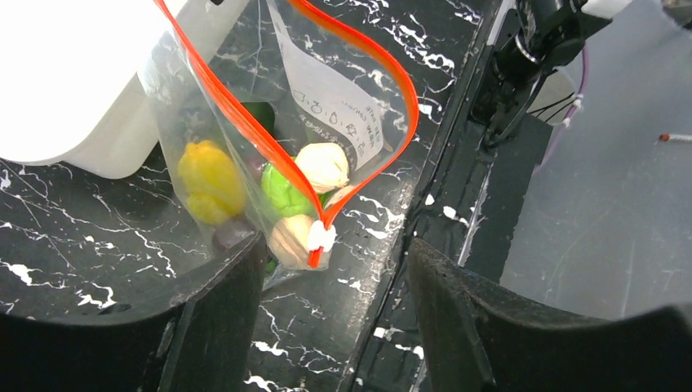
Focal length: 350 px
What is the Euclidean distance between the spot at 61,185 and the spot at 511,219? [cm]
Around 52.1cm.
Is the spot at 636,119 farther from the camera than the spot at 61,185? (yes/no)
Yes.
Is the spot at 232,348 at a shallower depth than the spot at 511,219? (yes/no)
Yes.
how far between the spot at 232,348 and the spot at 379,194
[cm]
33.1cm
